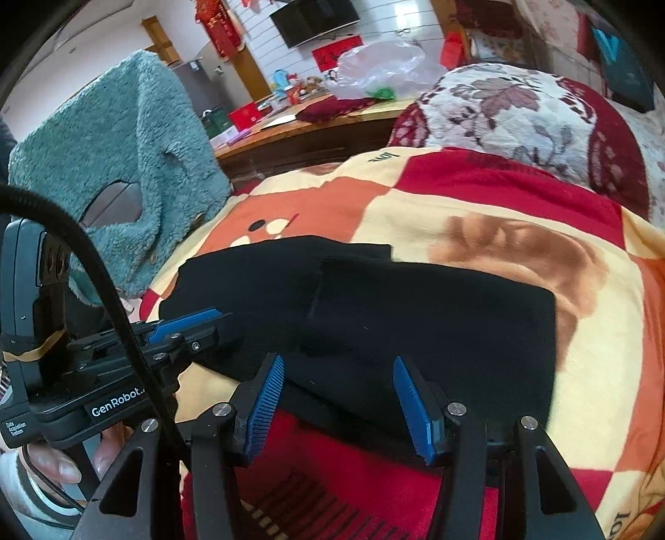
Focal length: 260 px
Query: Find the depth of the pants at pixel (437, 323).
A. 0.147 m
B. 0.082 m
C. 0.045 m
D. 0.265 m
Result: A. 0.147 m
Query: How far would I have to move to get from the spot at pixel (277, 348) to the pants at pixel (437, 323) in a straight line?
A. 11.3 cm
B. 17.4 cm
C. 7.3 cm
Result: A. 11.3 cm
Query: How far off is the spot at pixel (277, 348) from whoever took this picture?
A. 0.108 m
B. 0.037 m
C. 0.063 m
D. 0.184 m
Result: D. 0.184 m
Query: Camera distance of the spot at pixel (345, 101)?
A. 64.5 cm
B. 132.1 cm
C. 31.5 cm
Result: A. 64.5 cm
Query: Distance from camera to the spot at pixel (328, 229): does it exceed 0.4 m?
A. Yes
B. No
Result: B. No
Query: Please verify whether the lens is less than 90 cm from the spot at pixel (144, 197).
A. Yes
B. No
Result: A. Yes
